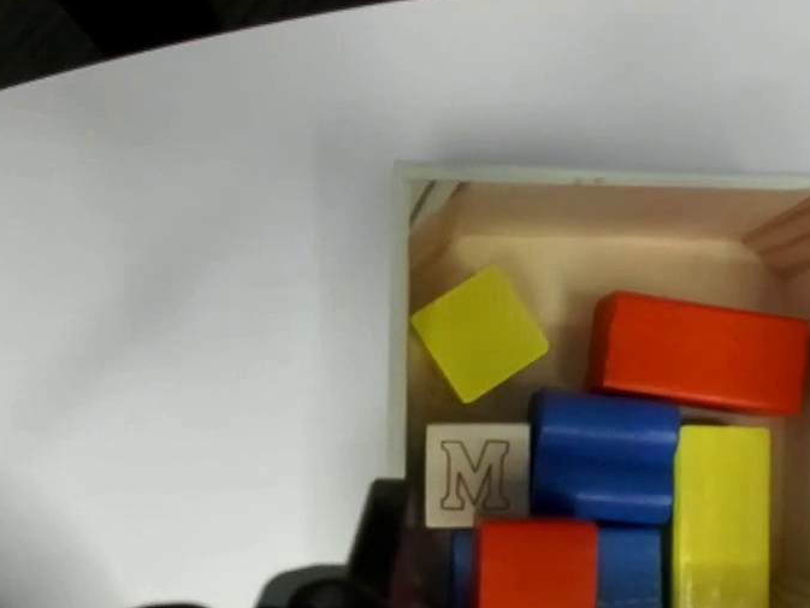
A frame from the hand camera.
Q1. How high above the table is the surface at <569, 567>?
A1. Roughly 2.1 inches.

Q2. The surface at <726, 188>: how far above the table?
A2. Roughly 2.3 inches.

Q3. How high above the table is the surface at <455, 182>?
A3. Roughly 2.3 inches.

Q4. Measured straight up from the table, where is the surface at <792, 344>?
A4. Roughly 1.3 inches.

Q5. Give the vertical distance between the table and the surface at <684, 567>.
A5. Roughly 1.3 inches.

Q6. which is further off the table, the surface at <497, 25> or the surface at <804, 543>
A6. The surface at <804, 543>.

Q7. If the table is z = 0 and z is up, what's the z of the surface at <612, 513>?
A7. Roughly 1.3 inches.

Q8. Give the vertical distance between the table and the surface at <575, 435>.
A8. Roughly 1.4 inches.

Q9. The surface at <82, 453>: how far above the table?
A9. Roughly 0.0 inches.

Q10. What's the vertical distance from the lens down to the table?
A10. Roughly 11.3 inches.

